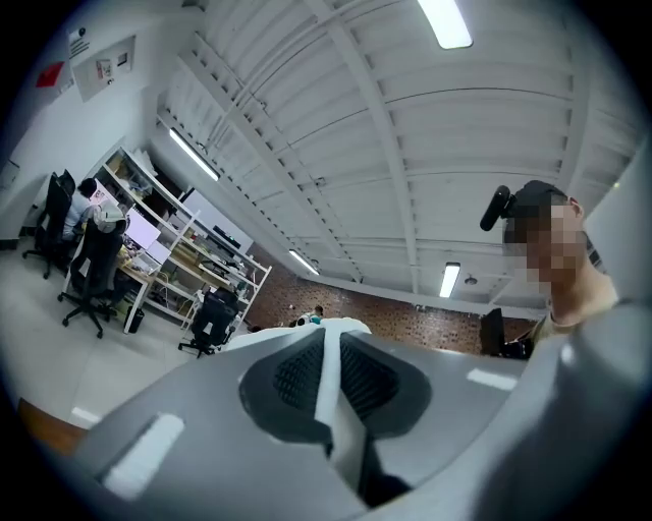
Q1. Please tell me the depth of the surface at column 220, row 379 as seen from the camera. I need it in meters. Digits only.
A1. 0.051

